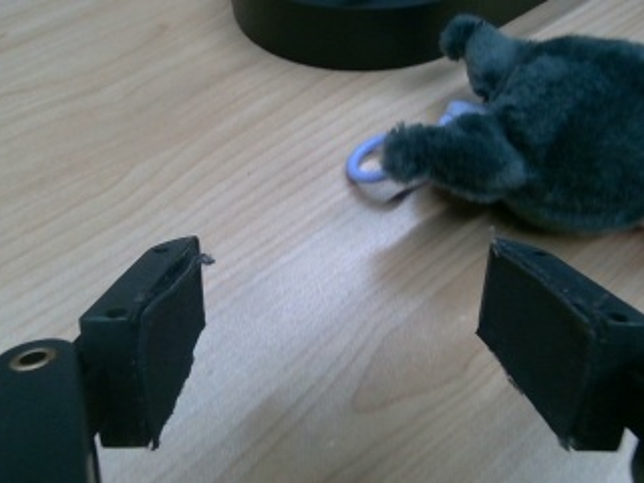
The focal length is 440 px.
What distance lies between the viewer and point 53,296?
0.495 ft

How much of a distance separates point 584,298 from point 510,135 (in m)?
0.076

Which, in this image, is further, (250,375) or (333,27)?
(333,27)

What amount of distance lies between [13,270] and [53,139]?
7.1cm

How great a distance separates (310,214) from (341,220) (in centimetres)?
1.2

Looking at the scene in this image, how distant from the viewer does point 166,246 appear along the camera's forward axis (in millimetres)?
94

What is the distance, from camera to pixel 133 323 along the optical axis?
0.067 m

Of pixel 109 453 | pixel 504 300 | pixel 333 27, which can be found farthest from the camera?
pixel 333 27

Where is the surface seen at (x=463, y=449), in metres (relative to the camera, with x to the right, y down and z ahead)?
(0.038, 0.057, 0.120)

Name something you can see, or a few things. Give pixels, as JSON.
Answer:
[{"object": "pale blue ring", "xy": [357, 159]}]

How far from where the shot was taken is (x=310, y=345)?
5.44 inches

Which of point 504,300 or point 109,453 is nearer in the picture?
point 504,300

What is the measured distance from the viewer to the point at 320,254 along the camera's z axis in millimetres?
157

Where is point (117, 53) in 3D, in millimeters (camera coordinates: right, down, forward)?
(-113, -104, 235)

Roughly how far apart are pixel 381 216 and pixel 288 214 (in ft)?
0.115

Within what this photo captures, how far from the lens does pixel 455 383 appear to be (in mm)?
130

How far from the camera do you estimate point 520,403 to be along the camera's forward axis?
0.126 meters

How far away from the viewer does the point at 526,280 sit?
8.4cm
